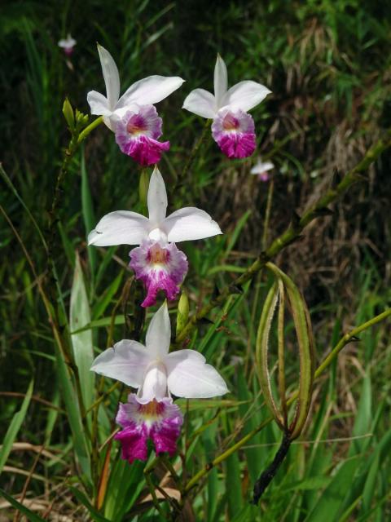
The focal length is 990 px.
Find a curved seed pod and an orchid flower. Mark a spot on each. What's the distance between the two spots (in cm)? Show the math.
Curved seed pod: pixel (302, 347), depth: about 47.8 cm
Orchid flower: pixel (156, 387), depth: about 51.2 cm
Gap across the image: about 7.5 cm
Depth gap = 51.2 - 47.8 = 3.4 cm
Straight-line distance = sqrt(gap across the image^2 + depth gap^2) = sqrt(7.5^2 + 3.4^2) = 8.2 cm
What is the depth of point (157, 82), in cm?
56.3
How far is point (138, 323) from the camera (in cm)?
55.4
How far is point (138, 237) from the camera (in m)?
0.533
